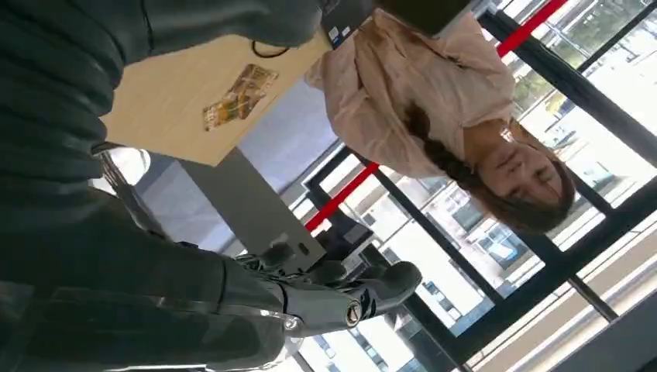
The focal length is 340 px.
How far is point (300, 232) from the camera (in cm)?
109.6
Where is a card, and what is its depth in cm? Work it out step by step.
Pixel: (239, 96)
Endpoints: (206, 131), (268, 69)
Size in pixels = sqrt((268 - 206)^2 + (131 - 69)^2) = 88 px
Real size: about 14.3 cm
Depth = focal length * real size / size in pixels = 340 * 14.3 / 88 = 55.2 cm
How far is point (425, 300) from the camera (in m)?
3.250
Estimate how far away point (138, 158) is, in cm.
158.4
